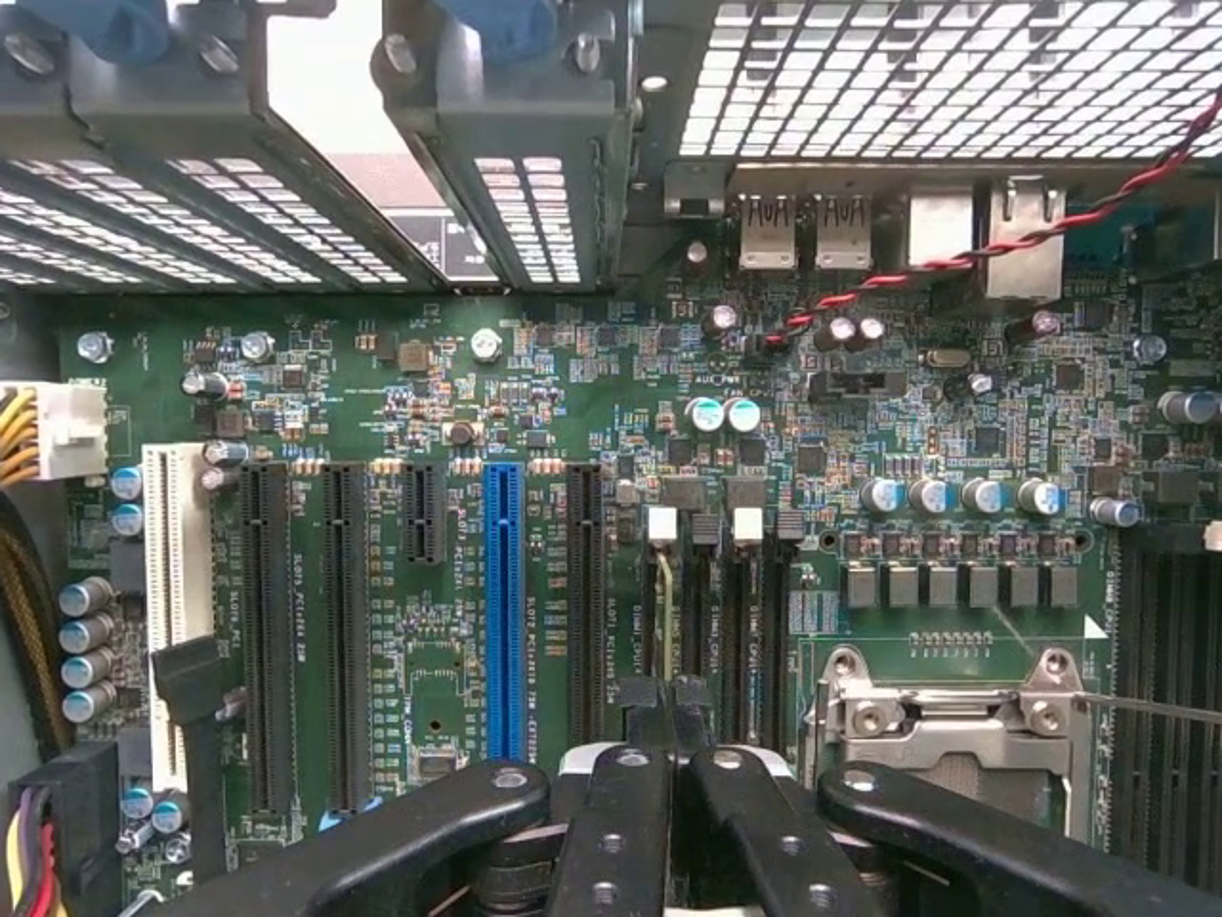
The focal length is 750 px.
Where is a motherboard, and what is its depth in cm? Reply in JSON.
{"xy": [447, 516], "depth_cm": 19.4}
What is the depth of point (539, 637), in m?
0.20
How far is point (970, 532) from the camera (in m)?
0.19
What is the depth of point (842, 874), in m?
0.08
